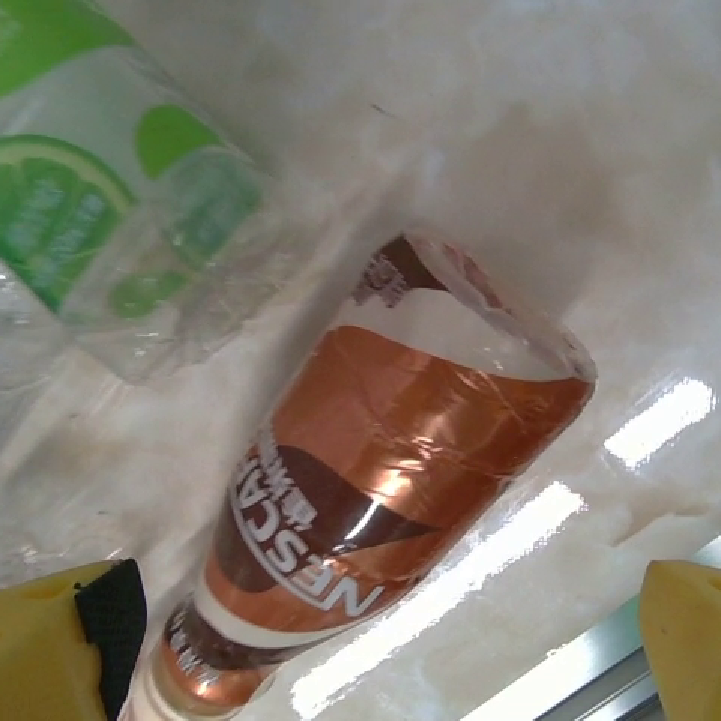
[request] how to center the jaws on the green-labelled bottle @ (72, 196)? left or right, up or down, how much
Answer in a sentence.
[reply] To aim the arm at the green-labelled bottle @ (72, 196), jog it 6.6 centimeters to the left and 5.1 centimeters up.
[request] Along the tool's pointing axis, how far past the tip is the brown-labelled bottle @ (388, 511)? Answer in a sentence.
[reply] For the fingertips to be even with the brown-labelled bottle @ (388, 511), the arm must advance 2.6 centimeters.
